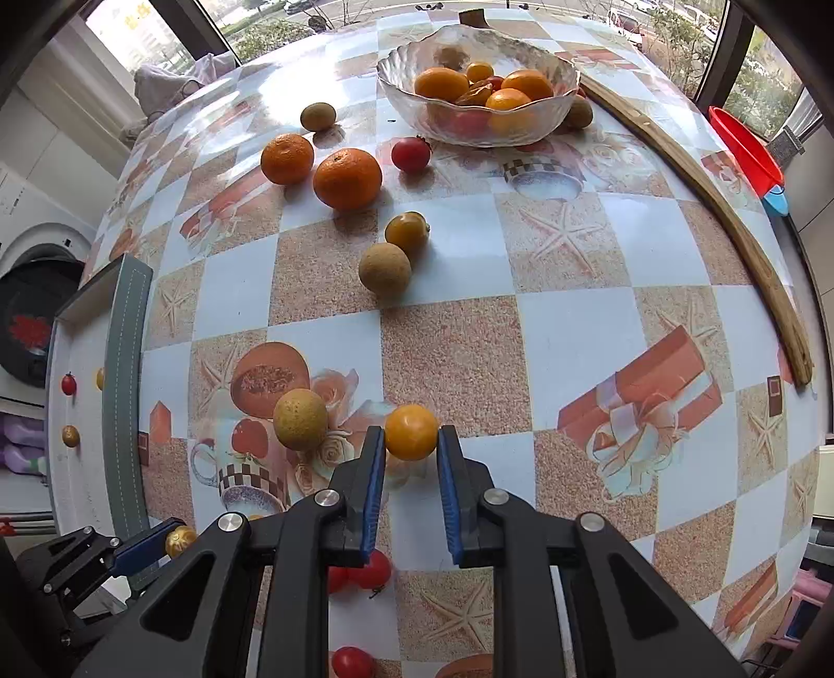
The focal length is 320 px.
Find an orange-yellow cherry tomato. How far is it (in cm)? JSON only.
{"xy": [411, 432], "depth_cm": 11.6}
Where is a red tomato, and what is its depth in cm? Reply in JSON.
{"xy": [411, 154], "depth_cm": 15.6}
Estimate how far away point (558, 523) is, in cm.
7.0
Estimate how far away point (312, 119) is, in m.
0.183
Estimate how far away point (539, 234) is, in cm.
14.8
